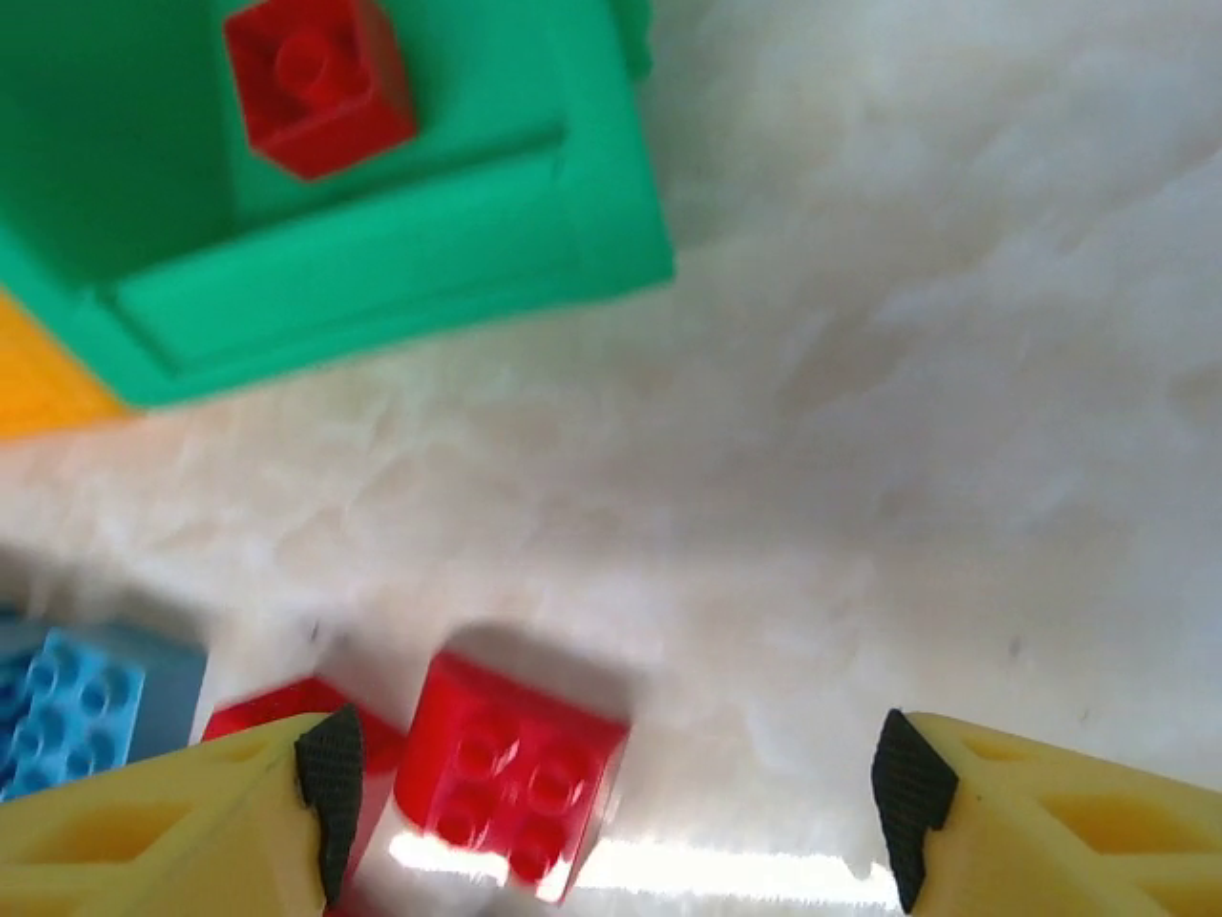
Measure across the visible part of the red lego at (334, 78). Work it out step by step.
Actual size ≈ 3.6 cm
Endpoints: (240, 101), (402, 63)
Size in pixels = √((402 - 240)² + (101 - 63)²) = 166 px
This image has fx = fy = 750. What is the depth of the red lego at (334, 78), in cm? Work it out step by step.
Depth = focal length × actual size / size in pixels = 750 × 3.6 / 166 = 16.3 cm
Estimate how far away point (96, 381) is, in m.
0.155
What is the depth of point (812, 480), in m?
0.153
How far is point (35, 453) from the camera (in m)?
0.209
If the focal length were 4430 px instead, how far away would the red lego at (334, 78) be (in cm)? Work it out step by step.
Depth = focal length × actual size / size in pixels = 4430 × 3.6 / 166 = 96.1 cm
